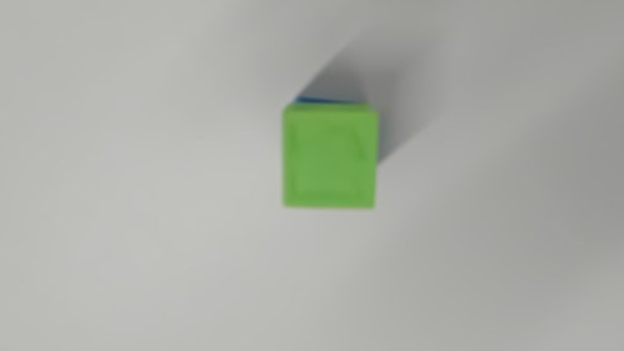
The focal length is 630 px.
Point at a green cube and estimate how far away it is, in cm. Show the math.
Pixel: (329, 136)
Endpoints: (285, 154), (377, 156)
Span in the image = sqrt((377 - 285)^2 + (156 - 154)^2) = 92 px
Actual span: about 5.2 cm
Depth = focal length * actual span / span in the image = 630 * 5.2 / 92 = 35.6 cm
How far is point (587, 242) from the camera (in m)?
0.480
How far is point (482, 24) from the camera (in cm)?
43.2
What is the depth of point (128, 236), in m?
0.478
